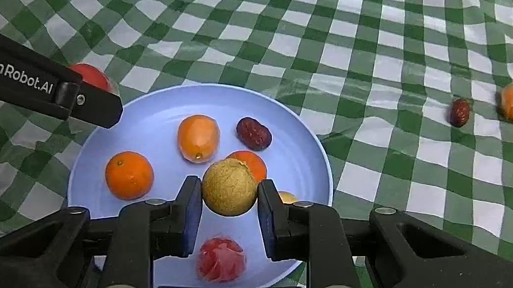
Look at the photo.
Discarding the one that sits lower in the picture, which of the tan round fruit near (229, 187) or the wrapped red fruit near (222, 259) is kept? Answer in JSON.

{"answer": "the tan round fruit"}

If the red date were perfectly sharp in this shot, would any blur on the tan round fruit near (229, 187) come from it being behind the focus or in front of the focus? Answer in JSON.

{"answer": "in front of the focus"}

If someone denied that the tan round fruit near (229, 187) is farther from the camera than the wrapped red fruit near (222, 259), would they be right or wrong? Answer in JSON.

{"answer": "right"}

